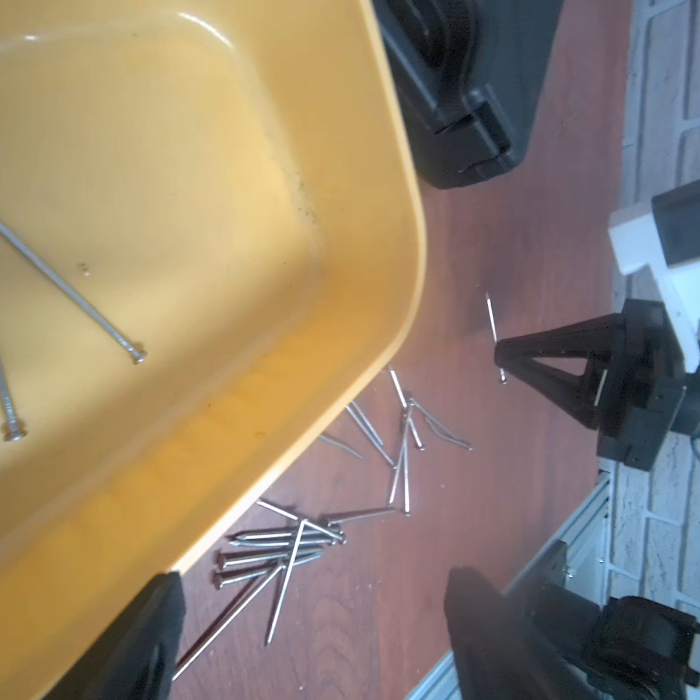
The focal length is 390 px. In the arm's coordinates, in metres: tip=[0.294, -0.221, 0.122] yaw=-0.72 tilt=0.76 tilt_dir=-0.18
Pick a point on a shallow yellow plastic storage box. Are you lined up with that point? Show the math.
Shallow yellow plastic storage box: at (397, 254)
Spot straight below the gripper: (237, 517)
Gap right in the image: about 0.090 m
Gap up in the image: about 0.087 m
Image right, in the arm's axes = (cos(yaw), sin(yaw)) = (cos(-0.72), sin(-0.72)) = (0.752, -0.659)
Image up, in the arm's axes = (-sin(yaw), cos(yaw)) = (0.659, 0.752)
Move = gap right * image right + gap up * image up = 0.090 * (0.752, -0.659) + 0.087 * (0.659, 0.752) = (0.125, 0.006) m
Target = tip + move = (0.294, -0.221) + (0.125, 0.006) = (0.419, -0.215) m
Distance to move = sqrt(0.125^2 + 0.006^2) = 0.125 m
Lined up (within 0.02 m)? 0.125 >= 0.02, so no
